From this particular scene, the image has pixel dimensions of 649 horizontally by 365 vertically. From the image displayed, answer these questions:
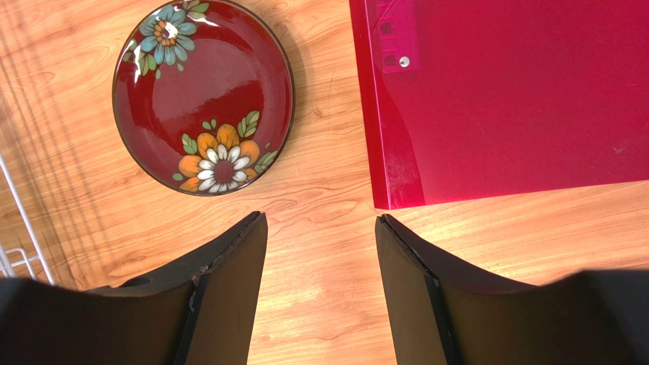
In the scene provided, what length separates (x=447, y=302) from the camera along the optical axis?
65mm

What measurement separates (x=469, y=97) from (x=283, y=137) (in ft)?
0.476

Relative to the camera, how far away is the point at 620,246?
0.251 meters

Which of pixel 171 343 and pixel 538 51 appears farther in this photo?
pixel 538 51

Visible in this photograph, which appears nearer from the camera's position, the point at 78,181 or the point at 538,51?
the point at 538,51

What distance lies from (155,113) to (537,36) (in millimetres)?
308

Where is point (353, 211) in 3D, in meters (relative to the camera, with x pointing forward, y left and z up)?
(0.278, -0.028, -0.025)

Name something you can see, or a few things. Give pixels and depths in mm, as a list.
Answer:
- flat red square mat [518,99]: 243 mm
- rack [23,215]: 295 mm

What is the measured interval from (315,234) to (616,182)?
0.774 ft

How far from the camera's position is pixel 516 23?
235mm

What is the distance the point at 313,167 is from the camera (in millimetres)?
278

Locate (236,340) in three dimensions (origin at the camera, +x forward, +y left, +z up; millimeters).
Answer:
(102, 27, -50)

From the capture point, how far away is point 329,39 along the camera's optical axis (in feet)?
0.864

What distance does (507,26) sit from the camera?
0.775ft

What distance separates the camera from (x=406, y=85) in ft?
0.814

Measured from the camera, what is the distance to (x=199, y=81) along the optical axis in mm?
276

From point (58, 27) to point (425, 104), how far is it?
33.3cm

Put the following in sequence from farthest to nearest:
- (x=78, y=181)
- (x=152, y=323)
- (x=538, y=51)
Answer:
(x=78, y=181)
(x=538, y=51)
(x=152, y=323)
